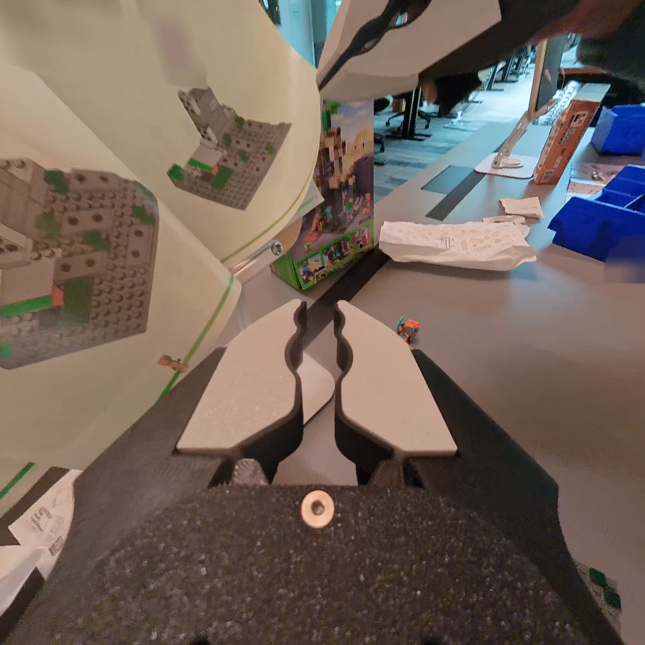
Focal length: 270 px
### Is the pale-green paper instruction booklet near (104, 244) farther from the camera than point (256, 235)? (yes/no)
No

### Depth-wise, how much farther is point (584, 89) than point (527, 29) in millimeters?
About 637 millimeters

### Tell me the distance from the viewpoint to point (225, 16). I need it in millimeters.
About 204 millimeters

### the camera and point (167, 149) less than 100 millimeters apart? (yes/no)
No

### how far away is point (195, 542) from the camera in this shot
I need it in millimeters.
About 45 millimeters

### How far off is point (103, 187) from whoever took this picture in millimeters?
About 124 millimeters

